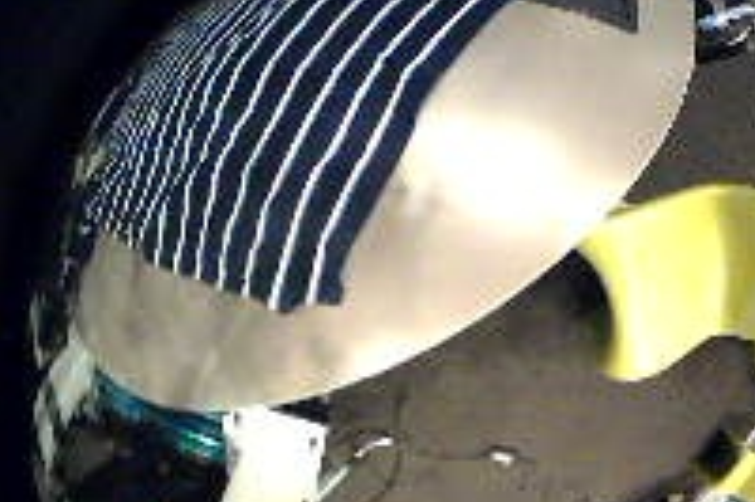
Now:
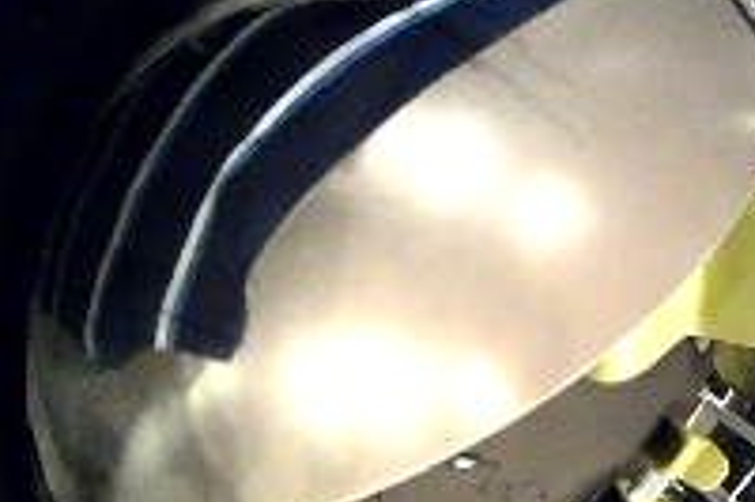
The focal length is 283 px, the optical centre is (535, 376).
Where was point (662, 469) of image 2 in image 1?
[717, 485]
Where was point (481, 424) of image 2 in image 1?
[392, 355]
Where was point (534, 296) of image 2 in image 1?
[407, 278]
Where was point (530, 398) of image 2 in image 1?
[424, 342]
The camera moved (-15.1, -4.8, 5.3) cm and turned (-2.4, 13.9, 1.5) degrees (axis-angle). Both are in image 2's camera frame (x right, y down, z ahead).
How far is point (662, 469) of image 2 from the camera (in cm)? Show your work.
Match in image 1: (717, 485)
Lens distortion: too large to triangulate
Estimated depth ≈ 240.7 cm
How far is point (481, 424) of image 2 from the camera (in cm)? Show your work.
Match in image 1: (392, 355)
Lens distortion: too large to triangulate
Estimated depth ≈ 14.2 cm
